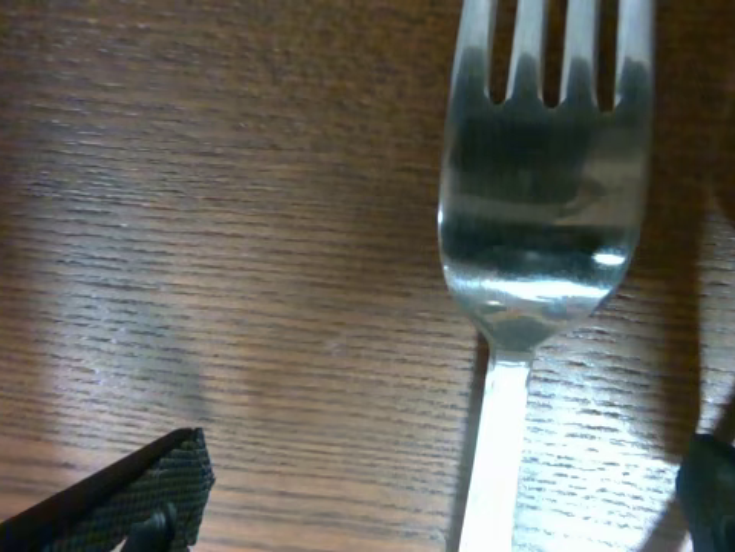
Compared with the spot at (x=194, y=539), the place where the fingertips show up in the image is higher.
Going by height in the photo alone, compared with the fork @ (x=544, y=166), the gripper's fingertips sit lower.
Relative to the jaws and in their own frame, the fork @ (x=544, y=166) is 1.5 centimetres to the right, 5.6 centimetres up and 0.1 centimetres back.
